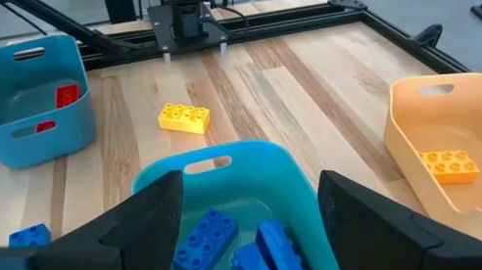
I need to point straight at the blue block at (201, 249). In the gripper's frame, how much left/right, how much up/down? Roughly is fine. Left 30 millimeters / down 144 millimeters
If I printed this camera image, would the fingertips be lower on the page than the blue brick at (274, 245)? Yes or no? No
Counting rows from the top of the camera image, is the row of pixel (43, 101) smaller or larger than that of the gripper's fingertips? Smaller
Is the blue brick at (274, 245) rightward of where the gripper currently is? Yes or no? Yes
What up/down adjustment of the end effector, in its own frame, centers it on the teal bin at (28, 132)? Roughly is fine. Down 76 millimeters
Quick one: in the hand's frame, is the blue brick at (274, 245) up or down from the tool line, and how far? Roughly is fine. Down 133 millimeters
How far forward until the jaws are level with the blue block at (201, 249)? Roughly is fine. 134 millimeters
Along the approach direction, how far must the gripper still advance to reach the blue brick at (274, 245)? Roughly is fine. 127 millimeters
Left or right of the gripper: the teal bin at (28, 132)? Left
